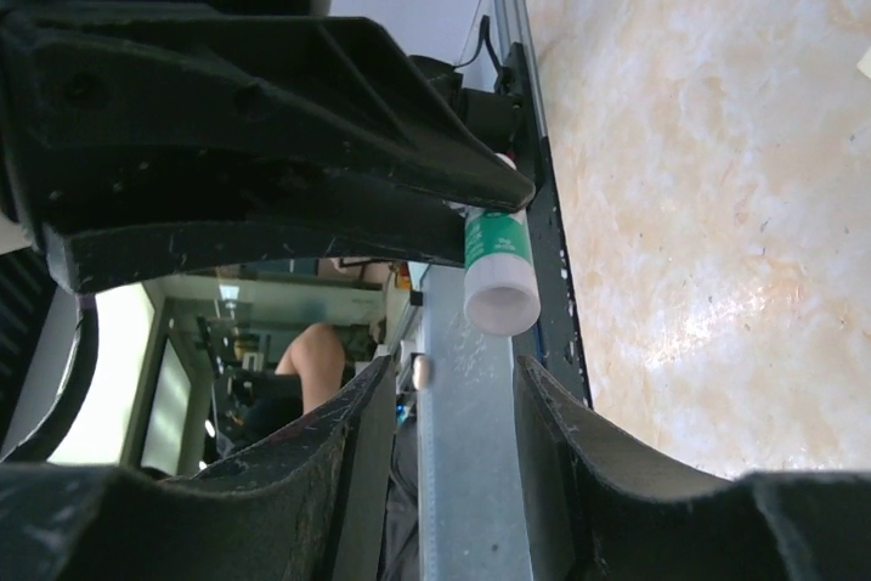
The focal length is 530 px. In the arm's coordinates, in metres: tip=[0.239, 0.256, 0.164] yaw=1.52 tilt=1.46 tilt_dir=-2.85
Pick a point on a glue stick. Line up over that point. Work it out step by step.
Glue stick: pixel (502, 298)
Spot straight below the gripper: (846, 391)
Gap right in the image ≈ 0.024 m, ignoring height (the point only appears left of the landing spot because of the viewpoint)
Gap up in the image ≈ 0.012 m
Image right, in the arm's axes = (cos(yaw), sin(yaw)) = (cos(1.52), sin(1.52)) = (0.051, 0.999)
Image up, in the arm's axes = (-sin(yaw), cos(yaw)) = (-0.999, 0.051)
Move = gap right · image right + gap up · image up = 0.024 · (0.051, 0.999) + 0.012 · (-0.999, 0.051) = (-0.011, 0.025) m
New position = tip + move = (0.239, 0.256) + (-0.011, 0.025) = (0.228, 0.281) m
Distance to move = √((-0.011)² + 0.025²) = 0.027 m
Lined up before moving (within 0.02 m)? 0.027 ≥ 0.02, so no
